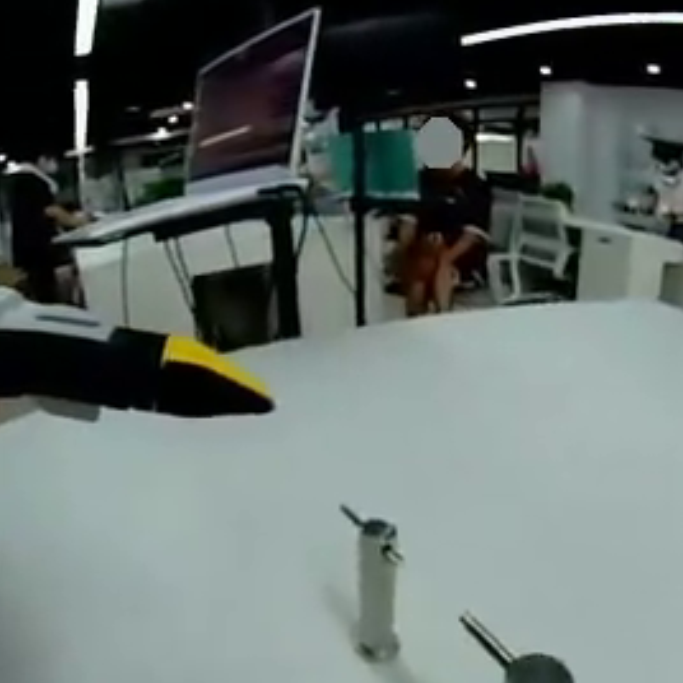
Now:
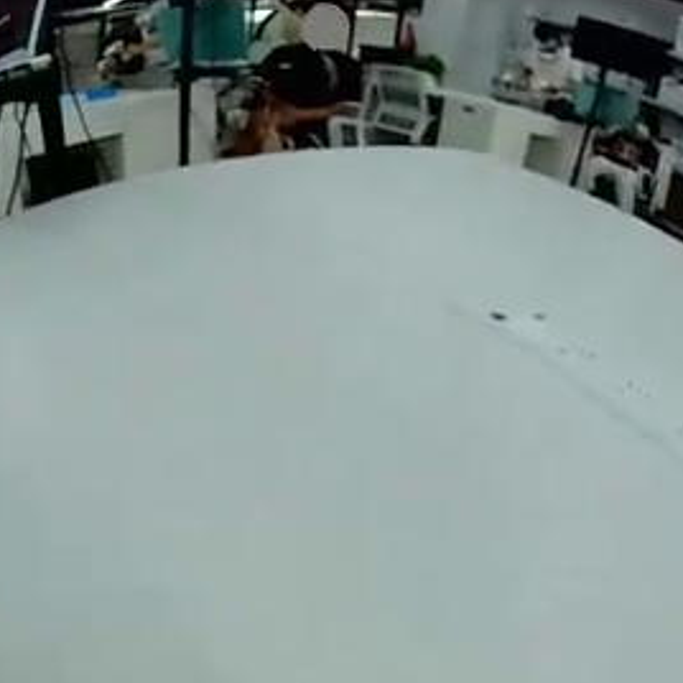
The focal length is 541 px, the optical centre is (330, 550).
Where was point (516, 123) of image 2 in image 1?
[650, 252]
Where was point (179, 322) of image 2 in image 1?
[572, 497]
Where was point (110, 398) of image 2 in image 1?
[560, 570]
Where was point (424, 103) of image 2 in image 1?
[562, 234]
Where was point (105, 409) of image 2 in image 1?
[562, 580]
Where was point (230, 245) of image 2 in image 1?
[558, 415]
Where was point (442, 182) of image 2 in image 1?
[666, 345]
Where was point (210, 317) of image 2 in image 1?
[595, 494]
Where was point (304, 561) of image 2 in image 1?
out of view
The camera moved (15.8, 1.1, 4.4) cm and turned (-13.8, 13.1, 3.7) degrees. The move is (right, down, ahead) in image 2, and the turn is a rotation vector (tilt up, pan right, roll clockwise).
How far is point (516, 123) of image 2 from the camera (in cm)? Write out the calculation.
In image 1: (650, 252)
Lens distortion: too large to triangulate
Depth ~ 241.2 cm
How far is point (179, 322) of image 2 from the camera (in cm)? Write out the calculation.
In image 1: (572, 497)
Lens distortion: too large to triangulate
Depth ~ 27.6 cm
